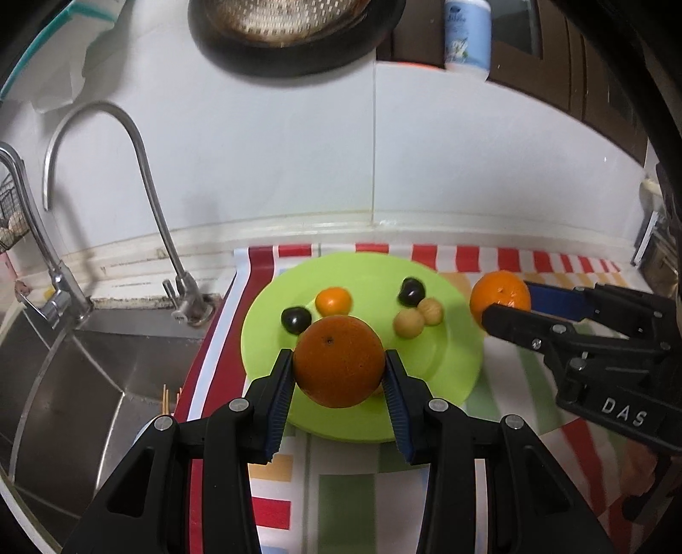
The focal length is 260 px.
Query: How far away from the viewer does the small orange fruit at [333, 301] sit in centimetres?
Result: approx. 23.8 cm
Query: So how far away from us is the dark round fruit at [296, 320] in this picture in centimetres?
Result: approx. 22.7 cm
Query: need distance the curved faucet at [145, 170] to the green plate at [451, 362]
I need it in centimetres.
Result: approx. 31.6 cm
Query: Which is nearest the camera out of the surface at [353, 415] and the white tiled wall at [299, 170]?
Result: the surface at [353, 415]
